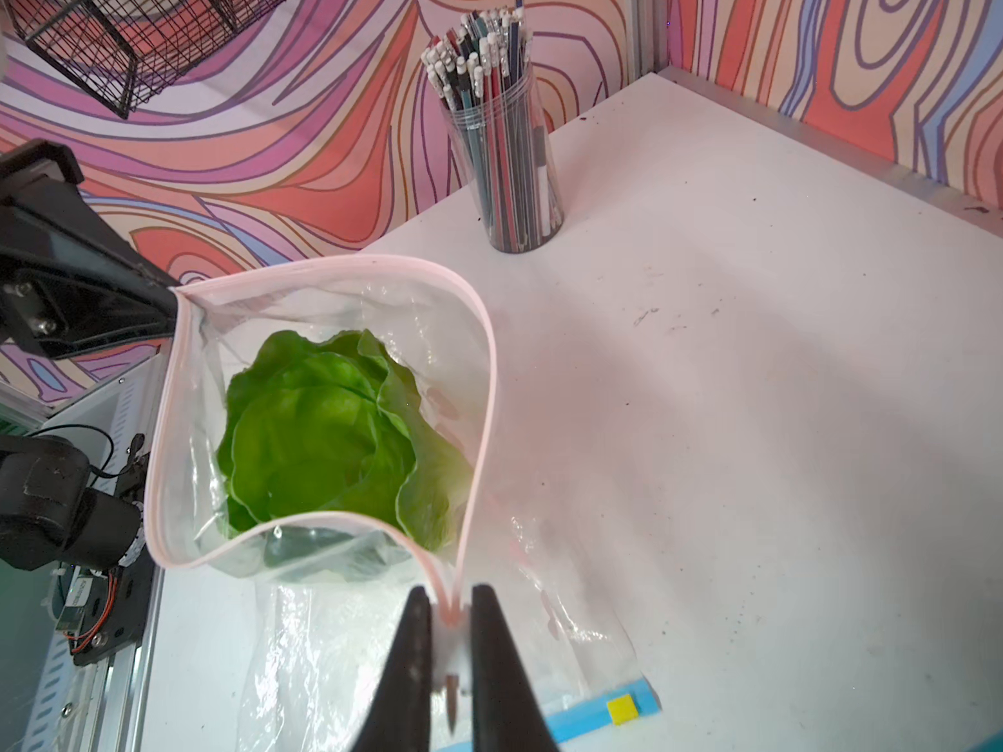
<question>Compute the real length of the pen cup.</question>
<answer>Approx. 0.144 metres</answer>
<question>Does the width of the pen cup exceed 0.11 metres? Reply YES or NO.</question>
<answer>NO</answer>
